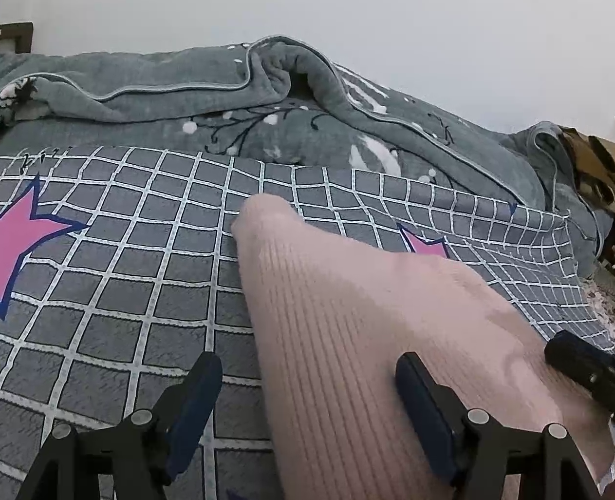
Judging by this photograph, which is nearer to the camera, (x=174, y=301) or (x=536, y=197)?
(x=174, y=301)

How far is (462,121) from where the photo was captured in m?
0.71

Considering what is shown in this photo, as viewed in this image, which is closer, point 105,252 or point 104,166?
point 105,252

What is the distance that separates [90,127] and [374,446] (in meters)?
0.44

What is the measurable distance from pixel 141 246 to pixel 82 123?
0.811ft

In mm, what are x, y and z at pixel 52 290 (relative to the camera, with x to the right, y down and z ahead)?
(-181, 23, 155)

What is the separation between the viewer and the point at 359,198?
391mm

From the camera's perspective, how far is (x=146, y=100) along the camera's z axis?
0.33m

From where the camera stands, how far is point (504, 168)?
0.49 m

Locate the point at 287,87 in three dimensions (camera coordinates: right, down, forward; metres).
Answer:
(-0.029, -0.239, 0.395)

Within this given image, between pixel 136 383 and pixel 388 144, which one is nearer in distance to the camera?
pixel 136 383

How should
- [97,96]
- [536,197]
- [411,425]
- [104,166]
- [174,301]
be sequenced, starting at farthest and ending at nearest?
[536,197] > [97,96] > [104,166] > [174,301] > [411,425]

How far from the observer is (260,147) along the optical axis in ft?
1.27

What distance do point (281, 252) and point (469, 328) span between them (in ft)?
0.41

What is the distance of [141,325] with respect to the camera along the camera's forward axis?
0.16m

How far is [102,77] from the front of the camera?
31.5cm

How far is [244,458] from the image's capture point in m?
0.11

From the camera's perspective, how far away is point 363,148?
1.364ft

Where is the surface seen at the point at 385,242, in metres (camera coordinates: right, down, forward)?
(0.088, -0.009, 0.334)

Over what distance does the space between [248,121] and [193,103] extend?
82 millimetres

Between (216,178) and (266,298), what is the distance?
0.737 feet

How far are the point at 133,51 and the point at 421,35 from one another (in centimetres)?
78.4

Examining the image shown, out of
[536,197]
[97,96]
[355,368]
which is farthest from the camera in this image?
[536,197]
